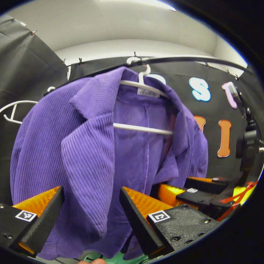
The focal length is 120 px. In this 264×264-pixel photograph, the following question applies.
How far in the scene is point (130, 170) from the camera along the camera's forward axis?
199 millimetres

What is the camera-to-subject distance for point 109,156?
0.130 metres

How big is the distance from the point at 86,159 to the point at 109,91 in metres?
0.108

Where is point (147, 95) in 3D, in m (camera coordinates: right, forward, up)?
(0.035, 0.233, 0.084)

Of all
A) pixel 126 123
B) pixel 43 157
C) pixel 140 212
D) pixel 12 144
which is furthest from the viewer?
pixel 12 144

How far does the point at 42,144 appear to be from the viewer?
0.393 ft

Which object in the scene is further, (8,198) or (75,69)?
(75,69)

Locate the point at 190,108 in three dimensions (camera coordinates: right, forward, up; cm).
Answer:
(47.6, 82.4, 19.6)

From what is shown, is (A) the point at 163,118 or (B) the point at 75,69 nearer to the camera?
(A) the point at 163,118

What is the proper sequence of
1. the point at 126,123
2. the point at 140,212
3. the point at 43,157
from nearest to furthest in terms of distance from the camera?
the point at 140,212, the point at 43,157, the point at 126,123

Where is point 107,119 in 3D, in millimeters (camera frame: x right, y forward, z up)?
(-29, 137, 17)

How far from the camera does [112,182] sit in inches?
5.15

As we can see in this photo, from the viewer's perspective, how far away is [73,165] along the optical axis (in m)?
0.102

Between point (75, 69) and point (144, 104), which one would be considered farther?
point (75, 69)

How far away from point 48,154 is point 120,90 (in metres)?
0.175

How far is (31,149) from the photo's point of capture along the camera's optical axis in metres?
0.107

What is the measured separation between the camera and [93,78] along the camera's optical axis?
166 mm

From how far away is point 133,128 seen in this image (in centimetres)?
20.2

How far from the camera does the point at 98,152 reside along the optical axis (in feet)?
0.393

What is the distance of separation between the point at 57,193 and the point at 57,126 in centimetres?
10.2

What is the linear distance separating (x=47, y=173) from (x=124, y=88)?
20.9 centimetres

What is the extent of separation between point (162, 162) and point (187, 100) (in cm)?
77.9

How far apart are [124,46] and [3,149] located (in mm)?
2326
